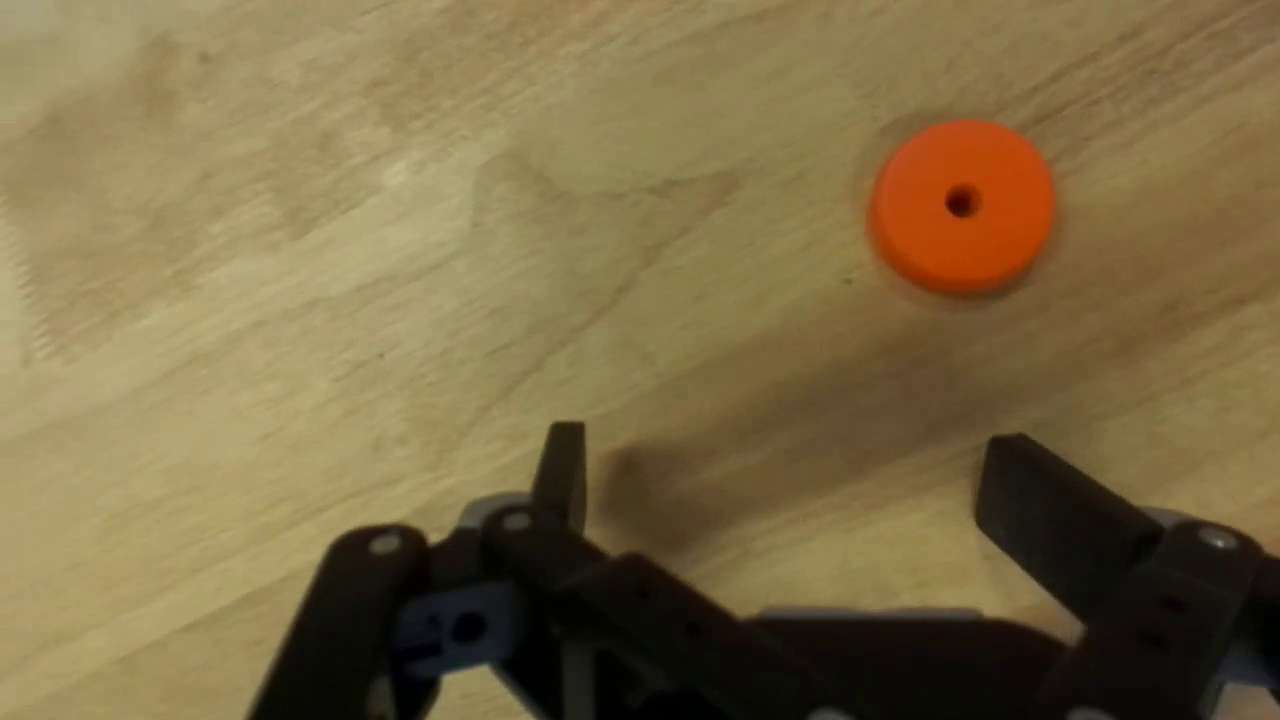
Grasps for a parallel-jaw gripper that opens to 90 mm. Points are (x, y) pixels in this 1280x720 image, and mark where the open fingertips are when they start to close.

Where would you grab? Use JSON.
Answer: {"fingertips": [[848, 140], [1070, 294]]}

